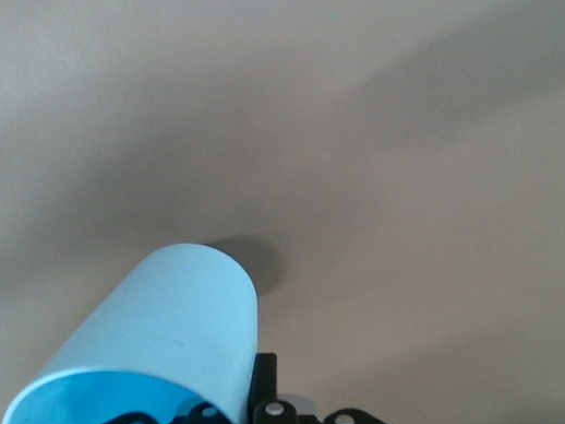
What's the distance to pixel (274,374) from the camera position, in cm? 14.2 cm
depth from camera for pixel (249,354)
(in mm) 141 mm
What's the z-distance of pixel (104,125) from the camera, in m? 0.300 m
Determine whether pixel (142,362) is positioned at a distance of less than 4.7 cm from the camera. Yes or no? no
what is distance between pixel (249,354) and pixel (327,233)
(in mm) 211 mm
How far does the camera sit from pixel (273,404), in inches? 4.6 in
